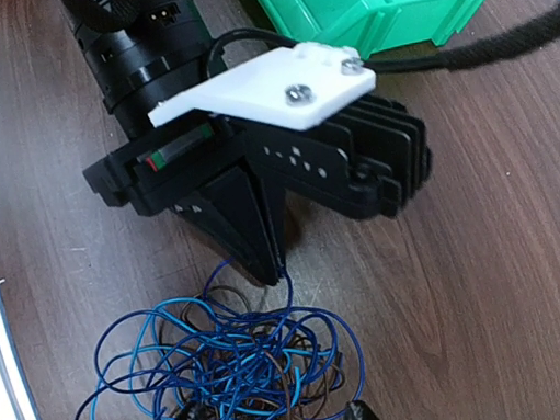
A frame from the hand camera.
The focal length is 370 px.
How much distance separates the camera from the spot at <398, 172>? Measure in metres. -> Somewhere near 0.09 metres.
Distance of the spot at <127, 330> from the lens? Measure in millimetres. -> Its depth is about 216 millimetres.
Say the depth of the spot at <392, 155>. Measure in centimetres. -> The camera is 9 centimetres from the spot at <392, 155>.
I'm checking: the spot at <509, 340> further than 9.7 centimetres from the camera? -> yep
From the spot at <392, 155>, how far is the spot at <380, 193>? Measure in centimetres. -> Straight line: 1 centimetre.
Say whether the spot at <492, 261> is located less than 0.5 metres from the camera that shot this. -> yep
